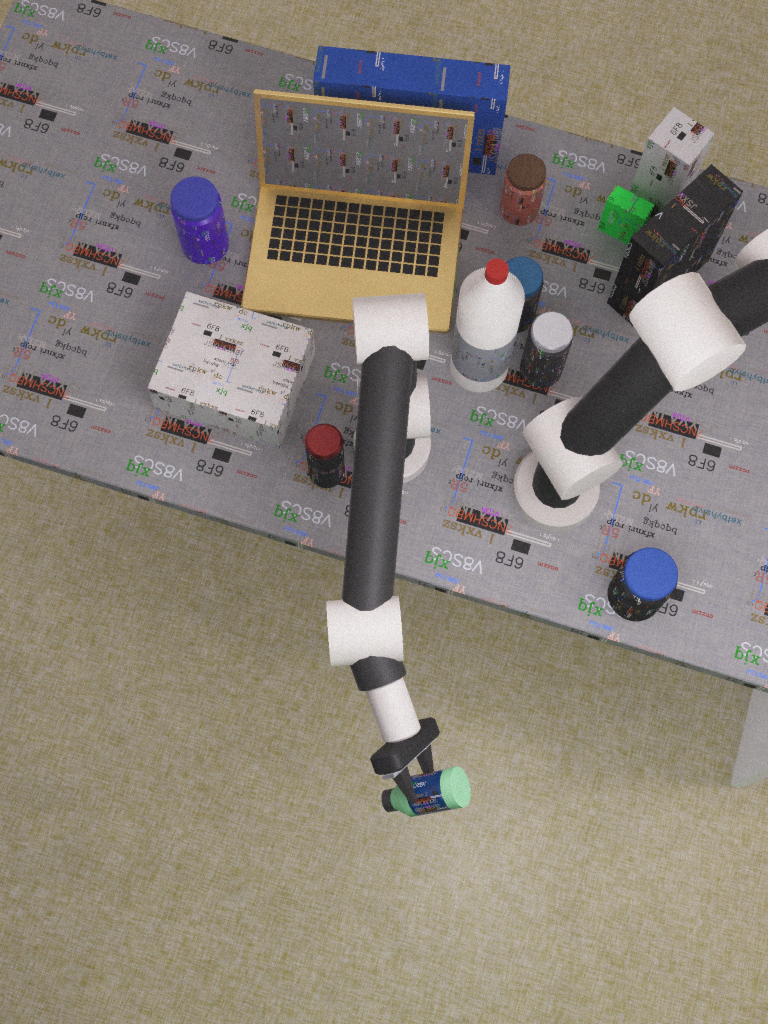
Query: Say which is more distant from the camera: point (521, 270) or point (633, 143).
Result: point (633, 143)
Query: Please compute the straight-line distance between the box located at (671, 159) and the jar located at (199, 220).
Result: 0.69 metres
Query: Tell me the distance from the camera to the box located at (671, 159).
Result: 1.96 metres
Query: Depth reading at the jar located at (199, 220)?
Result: 1.97 metres
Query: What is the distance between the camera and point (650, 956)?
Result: 2.54 metres
